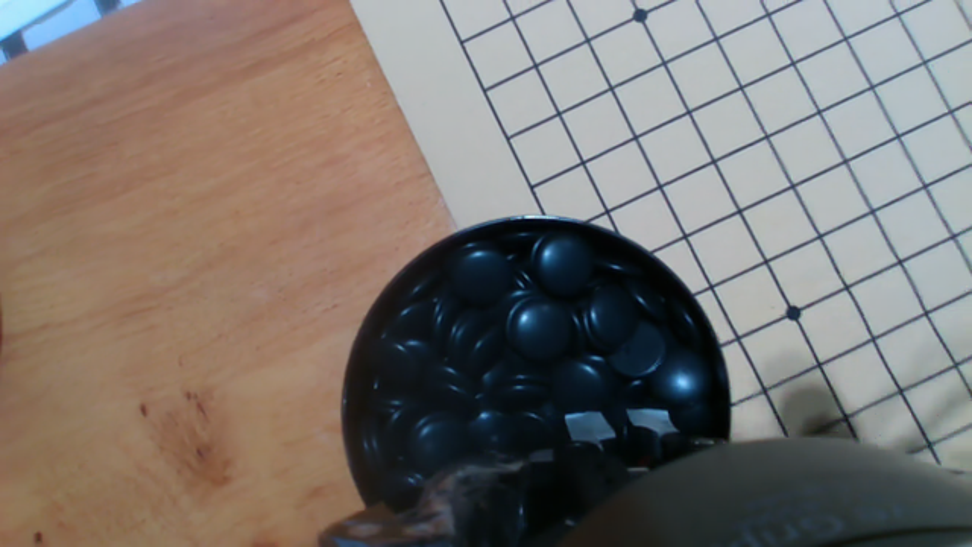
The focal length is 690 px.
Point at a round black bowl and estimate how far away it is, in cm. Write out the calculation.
Location: (535, 325)
Edge pixels: (344, 384), (704, 316)
Size in the image = √((704 - 344)² + (384 - 316)²) = 366 px
True size ≈ 12.3 cm
Distance from the camera = focal length × true size / size in the image = 690 × 12.3 / 366 = 23.2 cm
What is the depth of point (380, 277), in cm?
28.1
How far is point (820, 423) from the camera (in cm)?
27.0
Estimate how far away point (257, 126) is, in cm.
28.8
